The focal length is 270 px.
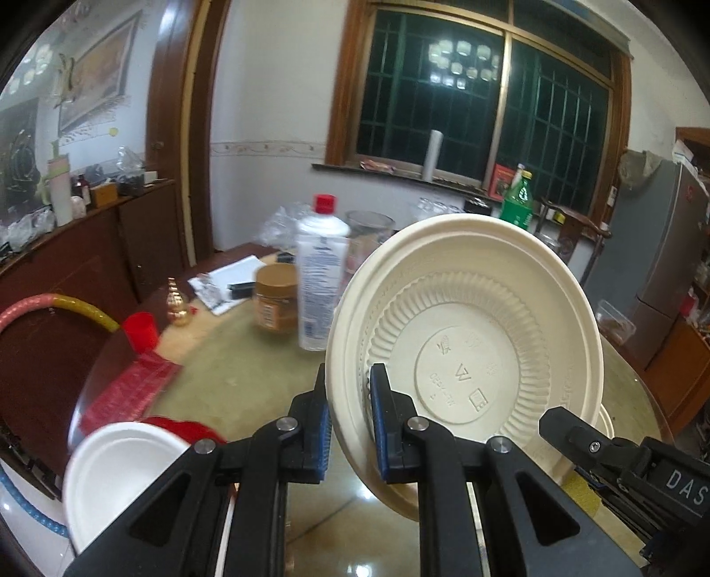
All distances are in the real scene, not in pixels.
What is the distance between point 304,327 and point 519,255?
273 millimetres

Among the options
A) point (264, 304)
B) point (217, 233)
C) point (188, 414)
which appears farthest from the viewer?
point (217, 233)

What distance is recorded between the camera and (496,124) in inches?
45.64

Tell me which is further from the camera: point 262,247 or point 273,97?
point 273,97

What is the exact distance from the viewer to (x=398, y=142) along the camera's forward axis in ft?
4.726

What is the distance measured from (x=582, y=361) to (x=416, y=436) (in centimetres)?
11.5

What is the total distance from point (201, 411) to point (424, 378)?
28.1 cm

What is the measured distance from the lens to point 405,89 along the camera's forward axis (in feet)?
4.129

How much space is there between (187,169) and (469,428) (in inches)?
67.52

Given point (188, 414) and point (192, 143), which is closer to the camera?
point (188, 414)

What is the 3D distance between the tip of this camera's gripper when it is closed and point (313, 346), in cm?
23.9

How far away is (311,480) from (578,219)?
152.9 cm

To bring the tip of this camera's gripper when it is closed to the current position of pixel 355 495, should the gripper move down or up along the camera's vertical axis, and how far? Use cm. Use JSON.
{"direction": "down", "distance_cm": 16.6}

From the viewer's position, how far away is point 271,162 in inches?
56.94

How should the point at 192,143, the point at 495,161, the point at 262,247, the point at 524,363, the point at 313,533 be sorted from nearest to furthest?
1. the point at 524,363
2. the point at 313,533
3. the point at 262,247
4. the point at 192,143
5. the point at 495,161

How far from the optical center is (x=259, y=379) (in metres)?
0.340

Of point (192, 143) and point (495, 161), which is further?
point (495, 161)

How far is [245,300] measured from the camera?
1.559ft

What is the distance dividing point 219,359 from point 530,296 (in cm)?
37.5

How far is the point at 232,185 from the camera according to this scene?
1.546 metres

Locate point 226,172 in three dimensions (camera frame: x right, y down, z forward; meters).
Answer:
(-0.814, -0.830, 1.506)

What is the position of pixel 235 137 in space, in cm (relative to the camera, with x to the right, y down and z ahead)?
(-72.6, -101.9, 137.4)

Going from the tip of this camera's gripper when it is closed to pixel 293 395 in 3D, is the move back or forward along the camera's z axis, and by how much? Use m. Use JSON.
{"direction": "forward", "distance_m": 0.198}

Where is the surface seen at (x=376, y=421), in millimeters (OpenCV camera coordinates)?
(8, 39, 81)

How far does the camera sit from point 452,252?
13.9 cm

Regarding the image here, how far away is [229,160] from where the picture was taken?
146.4 centimetres

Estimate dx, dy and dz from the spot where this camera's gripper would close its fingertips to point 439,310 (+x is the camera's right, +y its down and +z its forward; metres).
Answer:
(0.050, -0.029, 0.020)
